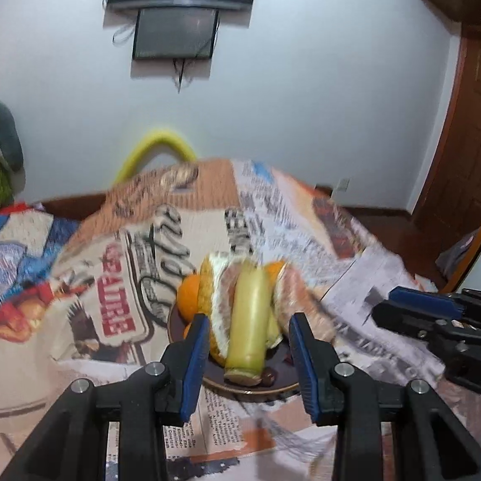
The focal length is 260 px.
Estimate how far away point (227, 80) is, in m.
1.14
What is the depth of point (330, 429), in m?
0.20
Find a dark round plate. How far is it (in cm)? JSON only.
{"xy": [286, 375], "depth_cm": 24.0}
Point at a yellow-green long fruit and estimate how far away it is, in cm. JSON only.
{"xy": [251, 307], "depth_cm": 23.9}
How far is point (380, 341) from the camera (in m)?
0.29
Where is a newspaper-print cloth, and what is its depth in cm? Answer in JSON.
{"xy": [247, 466], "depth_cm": 16.8}
